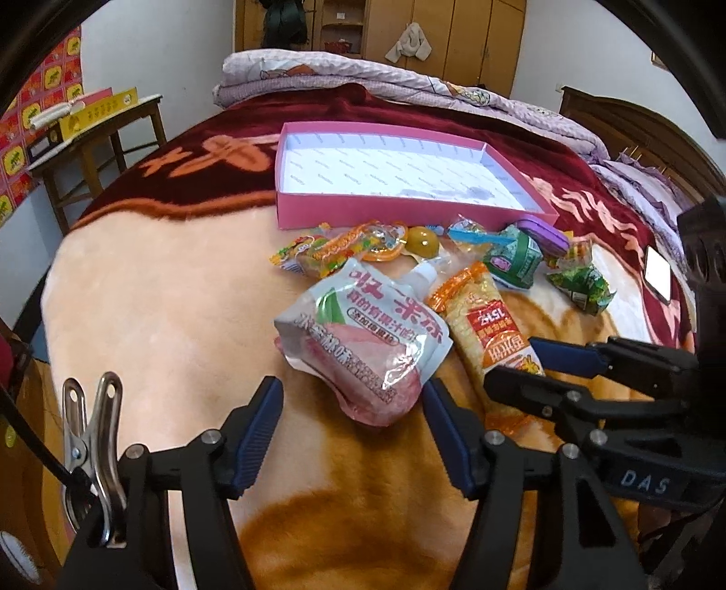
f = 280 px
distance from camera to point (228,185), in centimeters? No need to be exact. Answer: Looks like 23cm.
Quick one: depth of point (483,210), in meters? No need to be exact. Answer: Depth: 0.21m.
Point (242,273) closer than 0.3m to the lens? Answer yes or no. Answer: yes
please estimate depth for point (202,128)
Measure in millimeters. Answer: Looks like 414mm.
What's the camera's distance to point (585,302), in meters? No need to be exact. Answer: Estimated at 0.18m.
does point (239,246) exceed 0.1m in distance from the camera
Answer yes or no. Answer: yes
